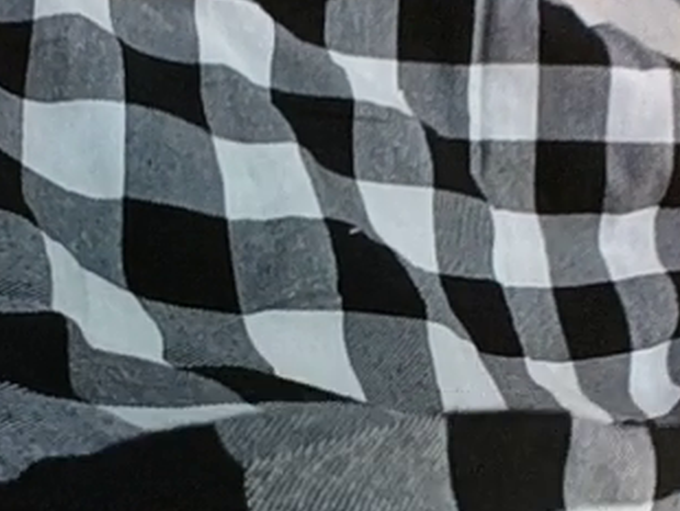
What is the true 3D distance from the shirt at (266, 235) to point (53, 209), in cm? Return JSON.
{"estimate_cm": 8}

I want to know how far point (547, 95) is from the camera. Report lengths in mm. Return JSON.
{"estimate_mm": 372}

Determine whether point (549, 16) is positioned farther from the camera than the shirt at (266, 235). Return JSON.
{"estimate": true}

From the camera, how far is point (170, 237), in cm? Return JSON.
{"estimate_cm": 26}

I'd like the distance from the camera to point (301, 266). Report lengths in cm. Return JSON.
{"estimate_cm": 29}

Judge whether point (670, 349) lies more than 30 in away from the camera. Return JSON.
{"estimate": false}

